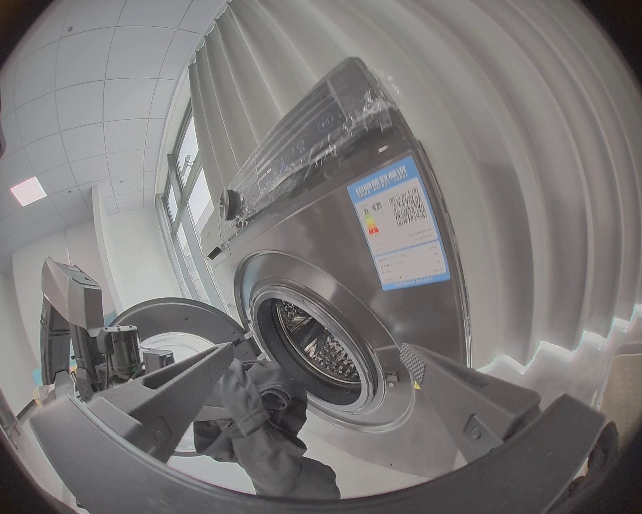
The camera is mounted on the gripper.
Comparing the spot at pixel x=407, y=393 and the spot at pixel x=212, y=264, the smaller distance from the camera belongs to the spot at pixel x=407, y=393.
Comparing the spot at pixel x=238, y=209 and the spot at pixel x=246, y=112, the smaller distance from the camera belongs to the spot at pixel x=238, y=209.
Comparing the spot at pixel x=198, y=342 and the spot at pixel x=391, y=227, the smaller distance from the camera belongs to the spot at pixel x=391, y=227.
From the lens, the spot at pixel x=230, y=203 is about 285 millimetres away.
